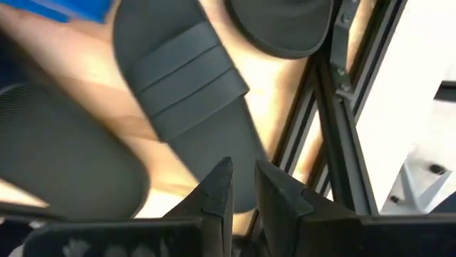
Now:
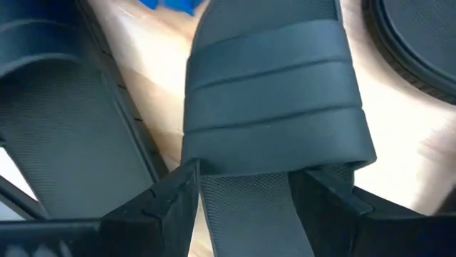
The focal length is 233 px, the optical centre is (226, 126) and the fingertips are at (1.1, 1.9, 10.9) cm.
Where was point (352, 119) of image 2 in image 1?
[233, 75]
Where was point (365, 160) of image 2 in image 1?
[245, 91]
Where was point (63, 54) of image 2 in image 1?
[12, 86]
